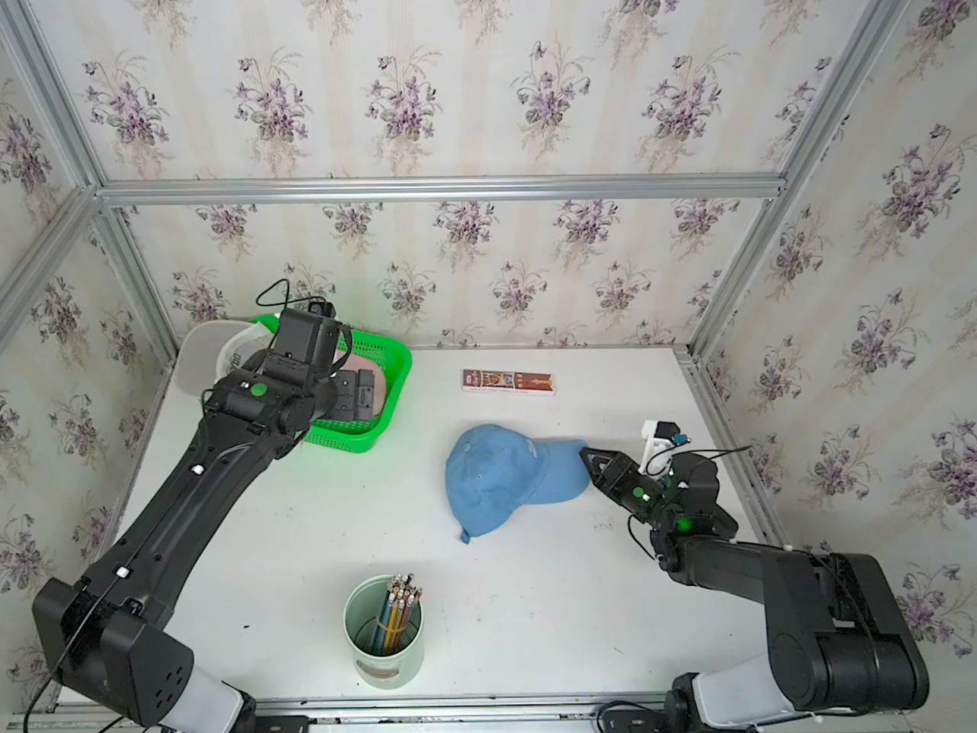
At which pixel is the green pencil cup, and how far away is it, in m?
(391, 671), 0.726 m
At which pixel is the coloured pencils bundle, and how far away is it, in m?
(403, 593), 0.699 m
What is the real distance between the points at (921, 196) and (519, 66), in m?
0.592
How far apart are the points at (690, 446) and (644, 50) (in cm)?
60.1
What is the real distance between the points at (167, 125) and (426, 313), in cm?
58.1
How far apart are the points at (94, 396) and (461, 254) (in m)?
0.732
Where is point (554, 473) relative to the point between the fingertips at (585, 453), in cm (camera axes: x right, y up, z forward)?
-5.2, -3.4, -0.1
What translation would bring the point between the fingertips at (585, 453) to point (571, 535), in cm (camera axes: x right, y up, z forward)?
-2.2, -13.6, 0.1
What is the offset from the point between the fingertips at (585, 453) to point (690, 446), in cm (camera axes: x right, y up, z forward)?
12.3, 2.0, -10.4
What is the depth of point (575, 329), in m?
1.238
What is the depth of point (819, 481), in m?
0.941
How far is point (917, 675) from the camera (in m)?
0.438
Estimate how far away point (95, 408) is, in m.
0.983
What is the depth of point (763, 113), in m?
0.901
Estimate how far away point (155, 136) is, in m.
0.915
